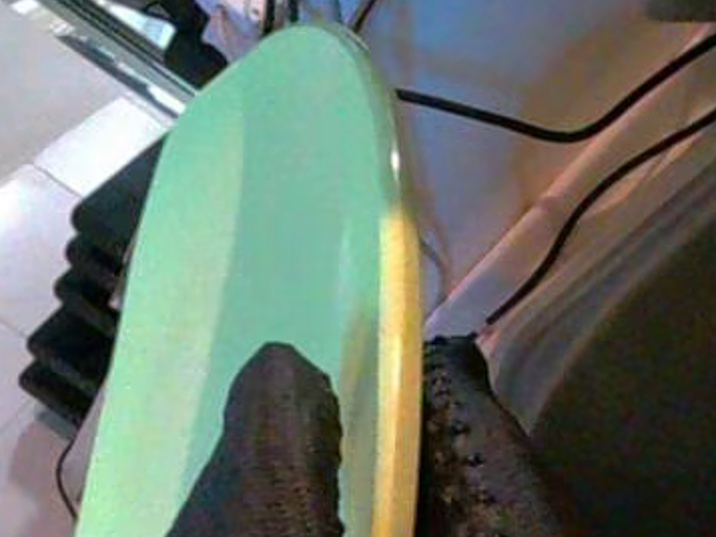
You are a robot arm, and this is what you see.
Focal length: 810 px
Input: depth of pixel (251, 7)
Output: 511 mm.
Input: what depth is pixel (648, 339) at
Output: 422 mm.
Input: Depth estimate for pixel (31, 421), please.
Output: 1000 mm.
